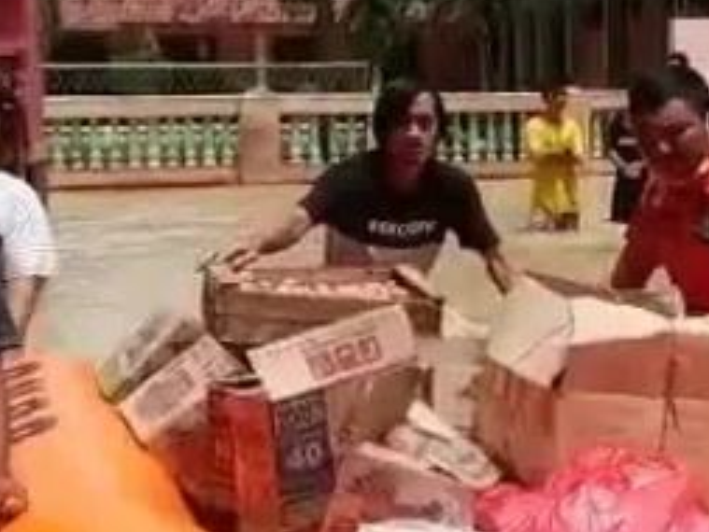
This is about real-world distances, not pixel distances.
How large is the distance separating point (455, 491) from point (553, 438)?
229mm

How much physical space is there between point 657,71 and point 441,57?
2858 cm

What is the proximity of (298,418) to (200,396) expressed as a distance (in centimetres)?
42

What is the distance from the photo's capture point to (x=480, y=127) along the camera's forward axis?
2208cm

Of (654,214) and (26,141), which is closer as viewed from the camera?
(654,214)

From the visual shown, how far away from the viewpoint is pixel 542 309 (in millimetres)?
4287

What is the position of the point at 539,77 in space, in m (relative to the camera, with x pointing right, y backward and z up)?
(2.81, -31.79, 2.87)

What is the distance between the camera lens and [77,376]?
527 cm

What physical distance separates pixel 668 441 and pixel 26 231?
1912mm

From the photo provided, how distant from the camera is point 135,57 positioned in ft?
108

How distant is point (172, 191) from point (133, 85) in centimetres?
760

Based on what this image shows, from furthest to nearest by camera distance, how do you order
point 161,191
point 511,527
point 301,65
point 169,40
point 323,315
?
point 169,40 > point 301,65 > point 161,191 > point 323,315 > point 511,527

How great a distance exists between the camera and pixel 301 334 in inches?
174

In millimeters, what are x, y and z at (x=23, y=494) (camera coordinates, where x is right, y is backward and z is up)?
(-683, -4381, -472)

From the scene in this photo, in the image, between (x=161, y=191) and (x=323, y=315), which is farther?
(x=161, y=191)

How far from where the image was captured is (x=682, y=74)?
16.1ft

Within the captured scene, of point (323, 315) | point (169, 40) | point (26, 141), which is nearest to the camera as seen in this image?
point (323, 315)

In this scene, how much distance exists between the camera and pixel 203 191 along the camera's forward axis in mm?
21072

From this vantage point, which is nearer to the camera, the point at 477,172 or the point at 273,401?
the point at 273,401

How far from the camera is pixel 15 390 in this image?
518 centimetres

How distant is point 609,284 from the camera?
5023mm

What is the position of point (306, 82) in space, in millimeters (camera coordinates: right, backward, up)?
(-650, -28875, 2517)

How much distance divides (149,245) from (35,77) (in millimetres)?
7141
